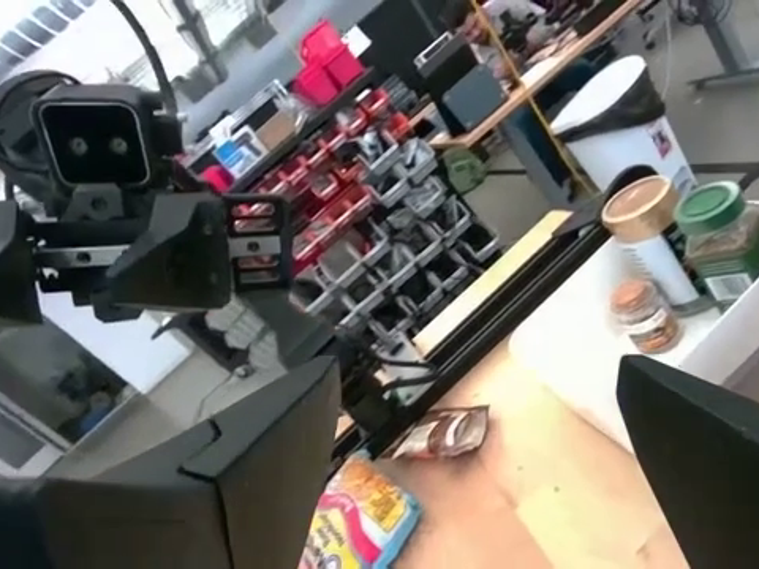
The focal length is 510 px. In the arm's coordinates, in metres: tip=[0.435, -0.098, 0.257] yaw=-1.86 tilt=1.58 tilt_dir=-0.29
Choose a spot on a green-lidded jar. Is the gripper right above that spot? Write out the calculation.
Green-lidded jar: at (721, 226)
Where the gripper would land: below the image
Gap right in the image ~ 0.130 m
Gap up in the image ~ 0.241 m
Image right, in the arm's axes = (cos(yaw), sin(yaw)) = (cos(-1.86), sin(-1.86)) = (-0.285, -0.958)
Image up, in the arm's axes = (-sin(yaw), cos(yaw)) = (0.958, -0.285)
Move = gap right * image right + gap up * image up = 0.130 * (-0.285, -0.958) + 0.241 * (0.958, -0.285) = (0.194, -0.193) m
Target = tip + move = (0.435, -0.098) + (0.194, -0.193) = (0.629, -0.291) m
Distance to move = sqrt(0.194**2 + (-0.193)**2) = 0.274 m
Lined up (within 0.02 m)? 0.274 >= 0.02, so no
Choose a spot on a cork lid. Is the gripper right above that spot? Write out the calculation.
Cork lid: at (638, 212)
Where the gripper would land: below the image
Gap right in the image ~ 0.101 m
Gap up in the image ~ 0.297 m
Image right, in the arm's axes = (cos(yaw), sin(yaw)) = (cos(-1.86), sin(-1.86)) = (-0.285, -0.958)
Image up, in the arm's axes = (-sin(yaw), cos(yaw)) = (0.958, -0.285)
Move = gap right * image right + gap up * image up = 0.101 * (-0.285, -0.958) + 0.297 * (0.958, -0.285) = (0.256, -0.181) m
Target = tip + move = (0.435, -0.098) + (0.256, -0.181) = (0.691, -0.279) m
Distance to move = sqrt(0.256**2 + (-0.181)**2) = 0.314 m
Lined up (within 0.02 m)? 0.314 >= 0.02, so no
